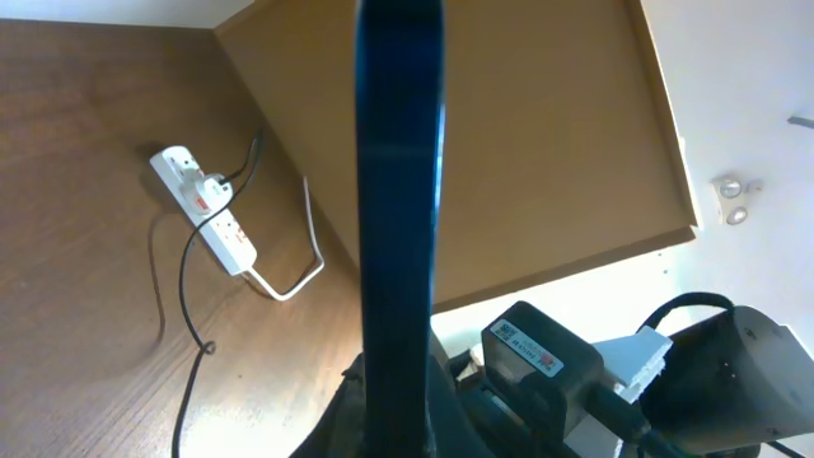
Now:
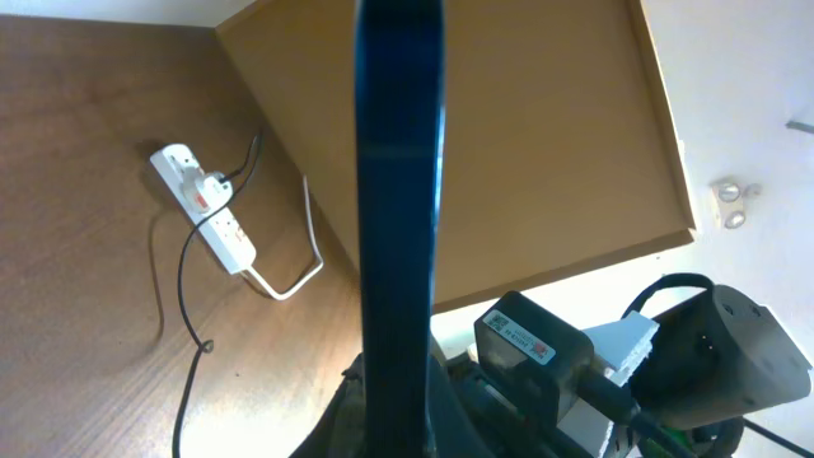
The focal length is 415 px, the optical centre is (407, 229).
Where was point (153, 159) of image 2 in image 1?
[152, 161]
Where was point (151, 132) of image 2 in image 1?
[150, 135]
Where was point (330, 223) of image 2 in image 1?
[330, 223]
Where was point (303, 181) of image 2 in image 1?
[303, 182]
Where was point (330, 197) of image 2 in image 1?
[330, 198]
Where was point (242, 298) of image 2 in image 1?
[243, 299]
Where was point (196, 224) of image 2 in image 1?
[197, 226]
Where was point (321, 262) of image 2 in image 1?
[322, 263]
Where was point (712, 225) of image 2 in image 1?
[714, 222]
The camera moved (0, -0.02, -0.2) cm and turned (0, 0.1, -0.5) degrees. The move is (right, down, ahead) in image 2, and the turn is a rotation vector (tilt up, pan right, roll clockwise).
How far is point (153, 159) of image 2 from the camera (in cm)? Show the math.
Match in image 1: (152, 161)
Lens distortion: small
With the camera's turn undone = (152, 161) rotated by (0, -0.1, 0.5) degrees = (152, 159)
Shift in x = 152 − 153 = -1 px, too small to triangulate
Depth by eye ≈ 57.2 cm
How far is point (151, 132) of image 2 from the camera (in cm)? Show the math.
Match in image 1: (150, 135)
Lens distortion: small
With the camera's turn undone = (150, 135) rotated by (0, -0.1, 0.5) degrees = (150, 133)
Shift in x = 150 − 151 = -1 px, too small to triangulate
Depth by eye ≈ 59.2 cm
